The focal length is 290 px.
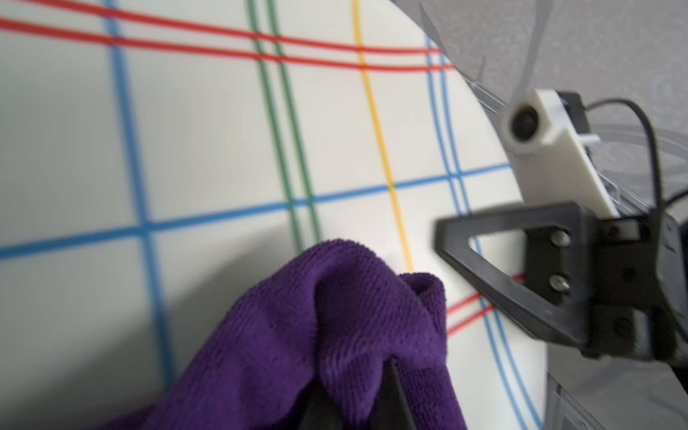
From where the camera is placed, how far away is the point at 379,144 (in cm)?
12.9

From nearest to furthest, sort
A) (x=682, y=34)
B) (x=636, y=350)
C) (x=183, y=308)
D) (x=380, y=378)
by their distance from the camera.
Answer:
(x=380, y=378) < (x=183, y=308) < (x=636, y=350) < (x=682, y=34)

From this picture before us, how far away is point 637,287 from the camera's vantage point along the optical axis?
0.396 ft

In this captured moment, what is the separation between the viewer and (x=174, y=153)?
3.69 inches

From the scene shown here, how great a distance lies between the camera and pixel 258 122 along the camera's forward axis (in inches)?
4.24

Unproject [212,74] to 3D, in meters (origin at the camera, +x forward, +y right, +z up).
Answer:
(0.101, -0.045, 0.046)

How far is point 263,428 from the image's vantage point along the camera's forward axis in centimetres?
6.7

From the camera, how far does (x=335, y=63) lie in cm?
12.4

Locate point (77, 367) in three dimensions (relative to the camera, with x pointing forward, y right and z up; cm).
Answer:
(8.1, -7.0, -3.7)

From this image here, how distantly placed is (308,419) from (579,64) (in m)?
0.65

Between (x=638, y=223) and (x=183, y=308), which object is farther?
(x=638, y=223)

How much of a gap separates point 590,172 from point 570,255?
5.6 cm

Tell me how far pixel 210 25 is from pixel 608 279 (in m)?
0.20

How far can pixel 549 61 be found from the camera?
1.664 ft

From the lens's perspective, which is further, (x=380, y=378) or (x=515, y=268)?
(x=515, y=268)

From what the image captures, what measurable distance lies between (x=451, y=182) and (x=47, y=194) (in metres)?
0.15

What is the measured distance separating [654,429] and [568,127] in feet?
2.43

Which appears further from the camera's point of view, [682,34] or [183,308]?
[682,34]

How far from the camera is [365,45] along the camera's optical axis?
0.13 meters

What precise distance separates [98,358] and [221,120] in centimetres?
7.3

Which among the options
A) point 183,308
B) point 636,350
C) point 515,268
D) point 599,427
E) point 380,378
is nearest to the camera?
point 380,378

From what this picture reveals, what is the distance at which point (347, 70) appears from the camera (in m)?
0.13

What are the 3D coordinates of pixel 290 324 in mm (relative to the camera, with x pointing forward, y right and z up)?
(73, -13, -25)
